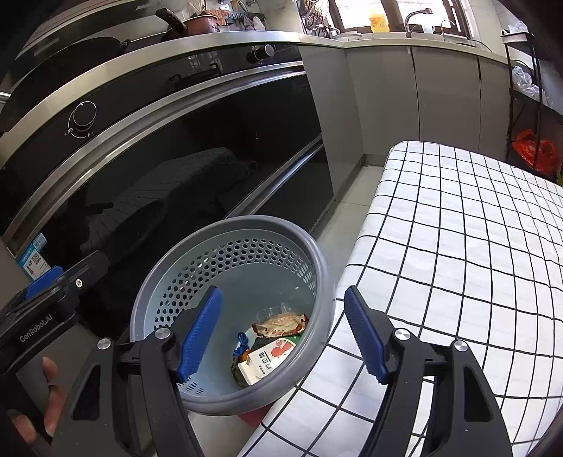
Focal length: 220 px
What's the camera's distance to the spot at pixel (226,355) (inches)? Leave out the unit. 15.7
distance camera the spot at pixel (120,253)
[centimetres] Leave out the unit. 29.9
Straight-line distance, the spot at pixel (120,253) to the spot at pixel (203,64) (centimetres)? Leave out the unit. 40.0
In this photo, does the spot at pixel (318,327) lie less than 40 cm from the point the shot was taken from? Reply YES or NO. YES
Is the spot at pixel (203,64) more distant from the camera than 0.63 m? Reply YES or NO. NO
